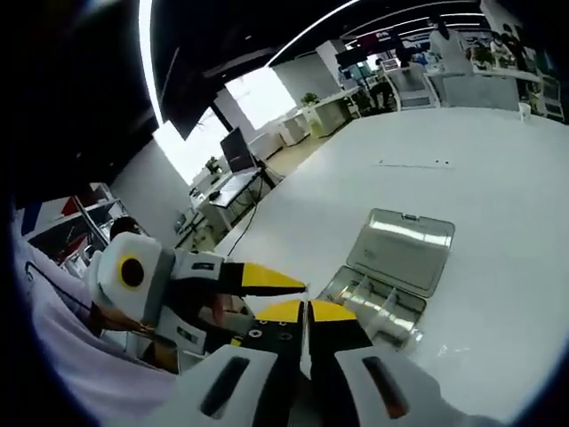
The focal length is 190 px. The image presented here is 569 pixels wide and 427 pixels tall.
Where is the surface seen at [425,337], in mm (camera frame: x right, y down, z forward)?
(182, 173, 181)

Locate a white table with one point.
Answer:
[498, 178]

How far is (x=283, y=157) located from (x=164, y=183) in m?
3.11

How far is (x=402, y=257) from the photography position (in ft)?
0.83

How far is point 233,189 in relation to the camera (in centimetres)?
94.6

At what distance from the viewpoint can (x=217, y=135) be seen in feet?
13.70

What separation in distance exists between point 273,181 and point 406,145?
807mm

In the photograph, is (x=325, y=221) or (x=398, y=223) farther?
(x=325, y=221)

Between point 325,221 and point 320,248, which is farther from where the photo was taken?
point 325,221

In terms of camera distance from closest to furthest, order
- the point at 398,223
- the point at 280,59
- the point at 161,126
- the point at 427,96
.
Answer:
the point at 398,223
the point at 427,96
the point at 161,126
the point at 280,59

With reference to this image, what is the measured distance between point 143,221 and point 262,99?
460.5cm

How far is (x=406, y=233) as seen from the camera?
0.27m

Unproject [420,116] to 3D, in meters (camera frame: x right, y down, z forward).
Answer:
(0.617, -0.512, 0.704)

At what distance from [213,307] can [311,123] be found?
443.2 cm

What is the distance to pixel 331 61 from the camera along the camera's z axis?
15.201ft

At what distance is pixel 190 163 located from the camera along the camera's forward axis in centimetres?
400.4

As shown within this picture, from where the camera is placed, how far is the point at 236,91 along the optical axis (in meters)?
4.08

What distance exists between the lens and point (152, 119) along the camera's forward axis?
2.93 m
